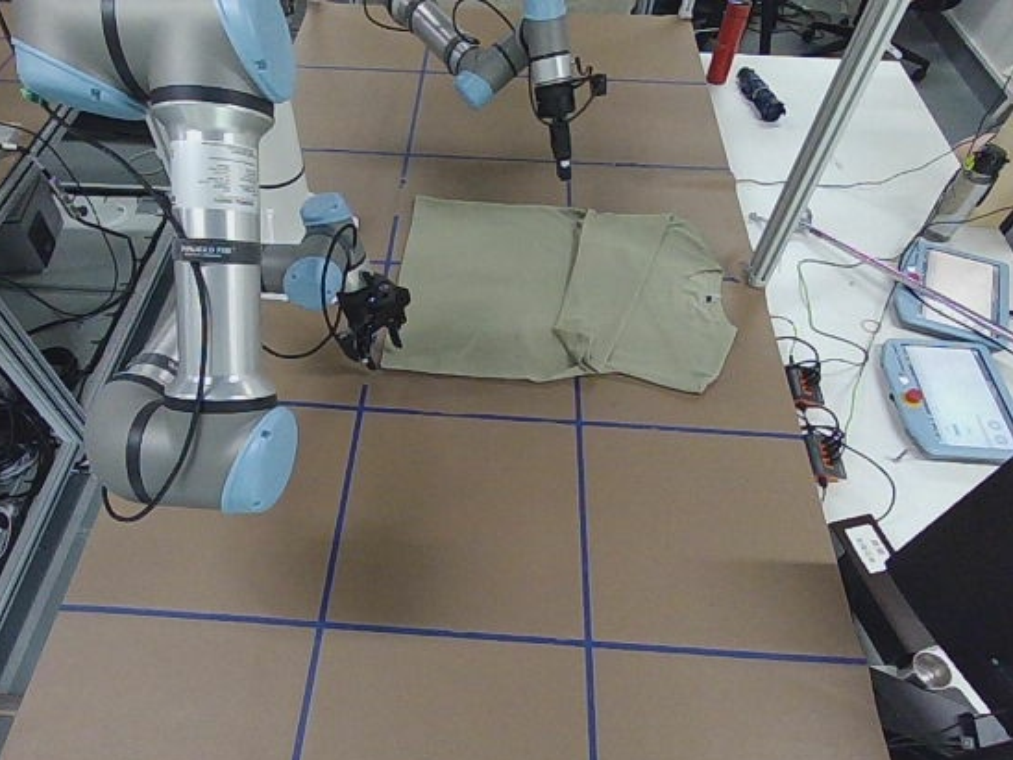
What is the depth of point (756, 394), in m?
1.275
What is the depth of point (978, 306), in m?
1.511
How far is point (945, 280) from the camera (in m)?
1.816
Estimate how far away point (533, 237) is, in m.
1.525
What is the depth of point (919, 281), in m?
1.559
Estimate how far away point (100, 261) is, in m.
2.497
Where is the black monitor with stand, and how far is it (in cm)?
(951, 627), 93.0 cm
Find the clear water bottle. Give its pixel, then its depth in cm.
(976, 174), 155.7 cm
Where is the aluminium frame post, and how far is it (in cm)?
(758, 263), 138.4 cm
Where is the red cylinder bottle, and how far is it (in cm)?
(731, 30), 198.4 cm
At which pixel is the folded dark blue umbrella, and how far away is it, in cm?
(768, 104), 196.8 cm
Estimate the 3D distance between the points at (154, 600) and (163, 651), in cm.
8.5
